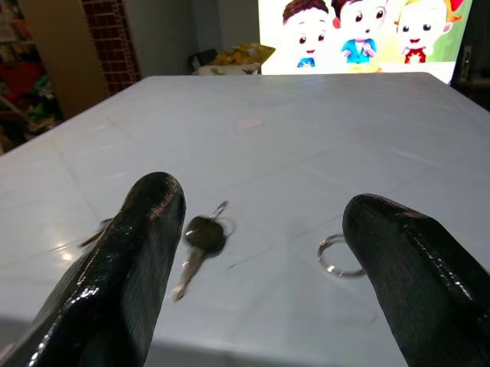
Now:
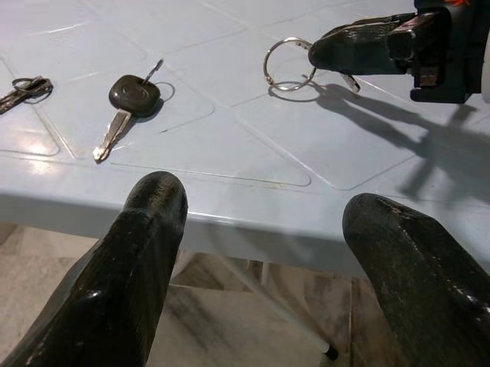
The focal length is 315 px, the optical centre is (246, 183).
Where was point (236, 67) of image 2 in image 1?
[283, 205]
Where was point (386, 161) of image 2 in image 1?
hidden
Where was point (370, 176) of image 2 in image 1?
hidden
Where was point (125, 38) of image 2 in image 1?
[186, 181]
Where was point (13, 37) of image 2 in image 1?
[99, 183]
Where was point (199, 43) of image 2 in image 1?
[248, 184]
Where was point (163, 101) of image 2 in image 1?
[226, 237]
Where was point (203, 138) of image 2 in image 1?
[265, 272]
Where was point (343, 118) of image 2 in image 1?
hidden
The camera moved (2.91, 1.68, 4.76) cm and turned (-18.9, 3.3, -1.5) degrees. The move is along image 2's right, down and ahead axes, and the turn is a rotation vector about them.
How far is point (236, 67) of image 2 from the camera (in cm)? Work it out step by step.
In image 1: (283, 205)
Lens distortion: small
Without the rotation = (283, 205) rotated by (18.9, -3.3, 1.5) degrees = (266, 100)
Parallax in y = 100 − 67 = 33 px
Pixels from centre = 100 − 183 = -83 px
Depth = (focal length × move down − pixels from centre × move ahead) / parallax = (315 × 1.68 − (-83) × 4.76) / 33 = (529.2 − (-395.08)) / 33 = 924.28 / 33 = 28.0 cm
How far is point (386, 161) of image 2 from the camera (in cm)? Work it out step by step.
In image 1: hidden, so can't triangulate
Depth ≈ 19.5 cm
